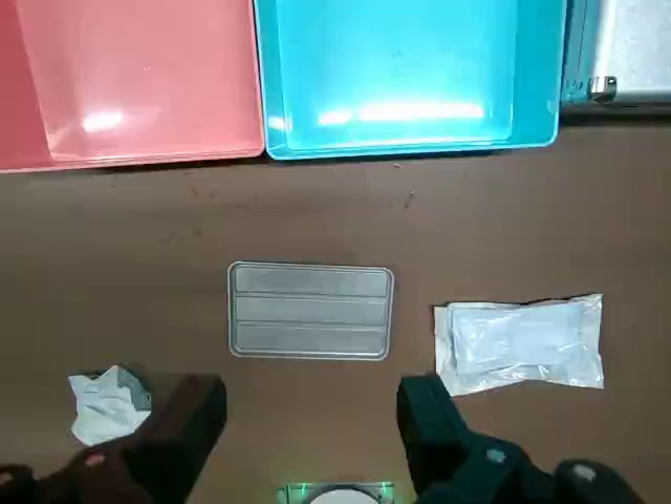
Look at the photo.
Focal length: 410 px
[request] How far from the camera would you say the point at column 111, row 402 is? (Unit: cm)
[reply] The distance between the lens and the point at column 111, row 402 is 60.9 cm.
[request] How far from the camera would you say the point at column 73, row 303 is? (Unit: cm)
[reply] The distance between the lens and the point at column 73, row 303 is 59.7 cm.
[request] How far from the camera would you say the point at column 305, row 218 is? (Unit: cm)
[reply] The distance between the lens and the point at column 305, row 218 is 56.6 cm.
